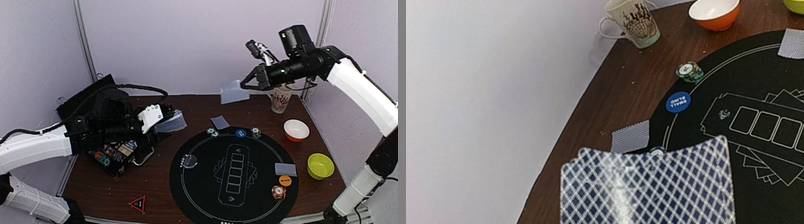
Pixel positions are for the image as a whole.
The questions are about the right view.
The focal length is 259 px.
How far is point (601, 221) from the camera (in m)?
0.082
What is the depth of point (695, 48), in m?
0.524
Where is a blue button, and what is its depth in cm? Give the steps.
Position in the image: (677, 102)
Edge pixels: (665, 106), (691, 98)
Apparent span = √((691 - 665)² + (106 - 98)²) = 27 px
Real span ≈ 5.0 cm
Distance from the camera = focal length · real span / apparent span = 259 · 5.0 / 27 = 48.0 cm
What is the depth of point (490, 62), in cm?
46.9
